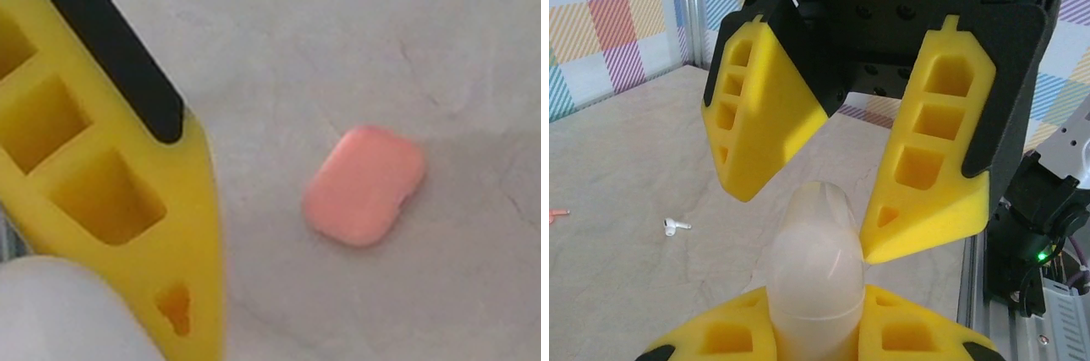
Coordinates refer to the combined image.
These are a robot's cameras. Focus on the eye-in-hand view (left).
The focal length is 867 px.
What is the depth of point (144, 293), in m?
0.103
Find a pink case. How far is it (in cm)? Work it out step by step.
Location: (364, 185)
Opposite edges: (330, 236), (398, 135)
Size in pixels = √((398 - 330)² + (236 - 135)²) = 122 px
True size ≈ 5.9 cm
Distance from the camera = focal length · true size / size in pixels = 867 · 5.9 / 122 = 41.9 cm
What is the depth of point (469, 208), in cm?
40.8
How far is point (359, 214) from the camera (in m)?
0.405
